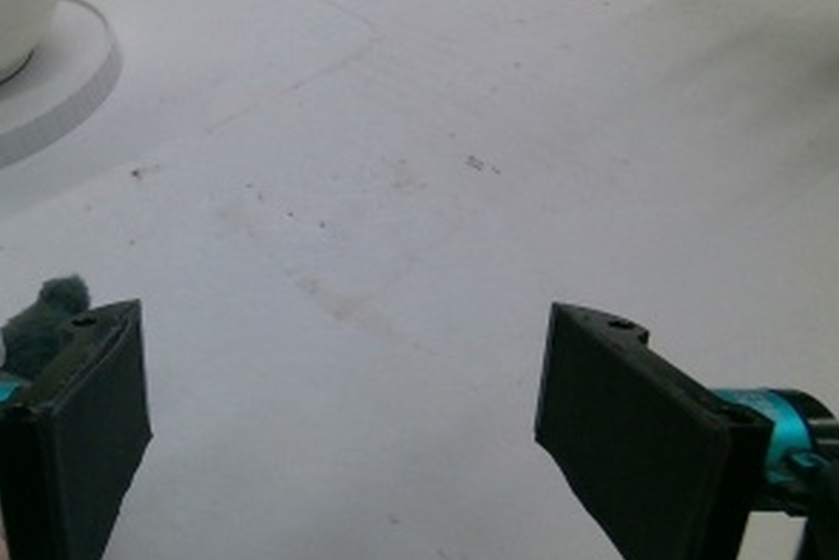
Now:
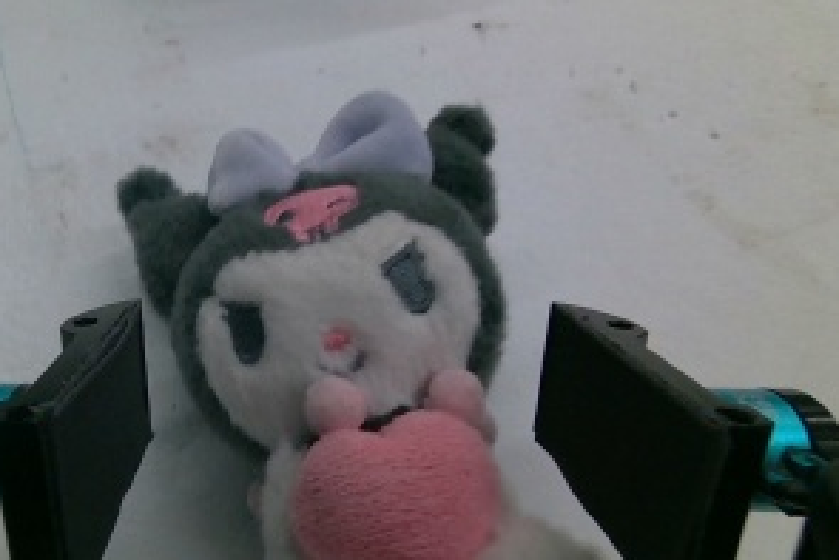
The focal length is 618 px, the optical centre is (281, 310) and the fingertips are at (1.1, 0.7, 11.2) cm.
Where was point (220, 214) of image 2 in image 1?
out of view
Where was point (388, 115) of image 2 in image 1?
out of view
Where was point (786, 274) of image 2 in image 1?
[371, 332]
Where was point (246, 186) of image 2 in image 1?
out of view
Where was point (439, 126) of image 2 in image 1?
[40, 301]
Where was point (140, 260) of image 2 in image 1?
out of view
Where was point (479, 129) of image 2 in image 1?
[69, 296]
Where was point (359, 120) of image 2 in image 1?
out of view
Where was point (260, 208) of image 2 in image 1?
out of view
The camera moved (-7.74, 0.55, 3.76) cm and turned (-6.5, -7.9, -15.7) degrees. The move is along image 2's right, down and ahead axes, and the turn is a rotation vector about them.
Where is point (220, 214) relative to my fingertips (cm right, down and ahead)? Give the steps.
Same point in image 1: out of view, so can't triangulate
Depth by eye ≈ 12.8 cm
Right of the camera = (x - centre x) * depth / focal length = (220 - 281) * 12.8 / 618 = -1.3 cm
Down from the camera = (y - centre y) * depth / focal length = (214 - 310) * 12.8 / 618 = -2.0 cm
From the fingertips = (right, down, depth) - fingertips = (-1.3, -2.0, 12.8) - (1.1, 0.7, 11.2) = (-2.4, -2.7, 1.6) cm
Between the fingers? no
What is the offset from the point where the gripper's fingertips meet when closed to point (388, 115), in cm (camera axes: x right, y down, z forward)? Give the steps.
Same point in image 1: out of view, so can't triangulate
Depth by eye ≈ 12.9 cm
Right of the camera = (x - centre x) * depth / focal length = (388 - 281) * 12.9 / 618 = 2.2 cm
Down from the camera = (y - centre y) * depth / focal length = (115 - 310) * 12.9 / 618 = -4.1 cm
From the fingertips = (right, down, depth) - fingertips = (2.2, -4.1, 12.9) - (1.1, 0.7, 11.2) = (1.1, -4.8, 1.7) cm
Between the fingers? no
